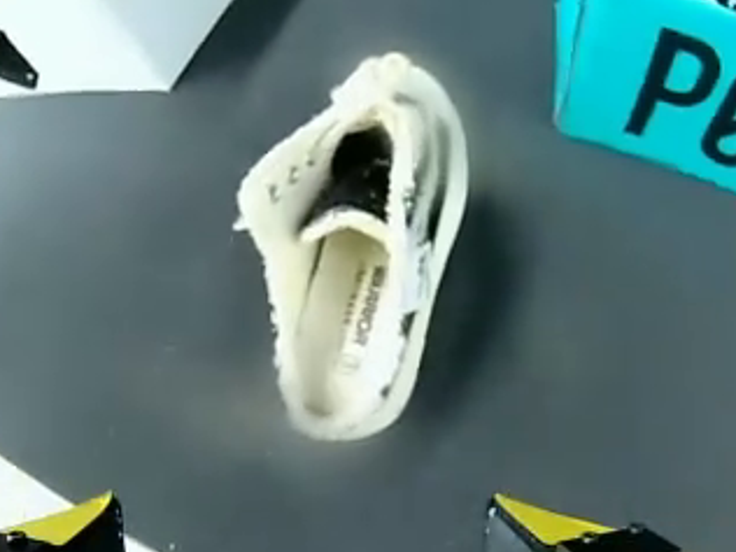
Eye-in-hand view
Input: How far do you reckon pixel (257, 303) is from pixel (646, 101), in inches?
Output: ~12.1 inches
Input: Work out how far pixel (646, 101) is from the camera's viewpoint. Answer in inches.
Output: ~11.1 inches
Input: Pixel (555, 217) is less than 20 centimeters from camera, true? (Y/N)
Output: N
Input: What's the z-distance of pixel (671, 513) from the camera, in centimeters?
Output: ~24.2 centimeters
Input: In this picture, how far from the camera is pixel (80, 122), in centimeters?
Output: ~45.0 centimeters
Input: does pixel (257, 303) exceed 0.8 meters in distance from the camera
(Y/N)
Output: N
